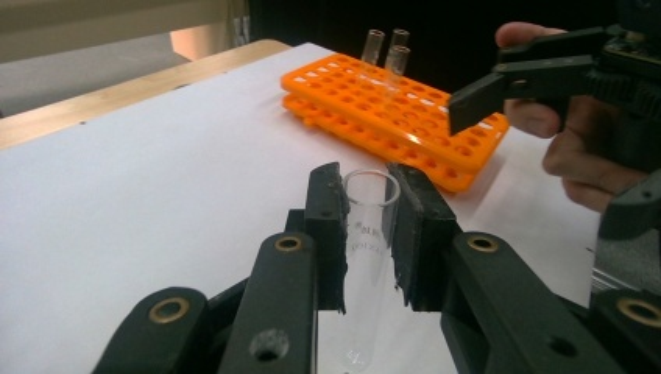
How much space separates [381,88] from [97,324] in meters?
0.34

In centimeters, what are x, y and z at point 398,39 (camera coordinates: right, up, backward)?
(7.0, 15.2, -34.7)

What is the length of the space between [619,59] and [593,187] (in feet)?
0.28

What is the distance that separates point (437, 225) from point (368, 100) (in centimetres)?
32.0

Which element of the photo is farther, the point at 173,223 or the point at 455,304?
the point at 173,223

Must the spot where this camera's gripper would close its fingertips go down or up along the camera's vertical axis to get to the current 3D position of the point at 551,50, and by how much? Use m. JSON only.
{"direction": "up", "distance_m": 0.088}

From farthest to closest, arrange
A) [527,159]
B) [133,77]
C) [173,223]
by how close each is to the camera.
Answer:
[133,77] > [527,159] > [173,223]

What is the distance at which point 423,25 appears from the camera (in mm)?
1076

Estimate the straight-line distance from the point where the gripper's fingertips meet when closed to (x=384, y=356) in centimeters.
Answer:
15.3

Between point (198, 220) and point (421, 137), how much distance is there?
0.22 m

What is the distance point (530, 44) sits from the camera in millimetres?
216

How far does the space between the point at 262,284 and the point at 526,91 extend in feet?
0.66

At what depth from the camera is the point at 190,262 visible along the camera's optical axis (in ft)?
0.83

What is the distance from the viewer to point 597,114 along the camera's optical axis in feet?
0.69

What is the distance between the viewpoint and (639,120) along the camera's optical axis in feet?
0.61

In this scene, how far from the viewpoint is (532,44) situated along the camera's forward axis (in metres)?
0.21

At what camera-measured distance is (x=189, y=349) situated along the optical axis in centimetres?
5.2

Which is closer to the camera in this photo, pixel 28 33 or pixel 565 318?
pixel 565 318

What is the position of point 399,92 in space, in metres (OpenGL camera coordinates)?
(0.081, 0.110, -0.395)

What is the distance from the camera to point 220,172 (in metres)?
0.33

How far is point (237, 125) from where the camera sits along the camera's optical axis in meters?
0.40

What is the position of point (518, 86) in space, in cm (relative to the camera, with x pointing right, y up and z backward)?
(11.2, 6.0, -20.0)

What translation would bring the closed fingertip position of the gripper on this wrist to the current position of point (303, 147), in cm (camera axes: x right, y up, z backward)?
(-4.0, 4.6, -26.8)

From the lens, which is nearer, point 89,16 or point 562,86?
point 562,86

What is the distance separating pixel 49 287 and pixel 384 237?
0.25m

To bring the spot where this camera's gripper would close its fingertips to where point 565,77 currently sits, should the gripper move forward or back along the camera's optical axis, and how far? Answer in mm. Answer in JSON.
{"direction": "forward", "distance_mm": 73}

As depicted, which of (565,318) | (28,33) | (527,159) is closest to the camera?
(565,318)
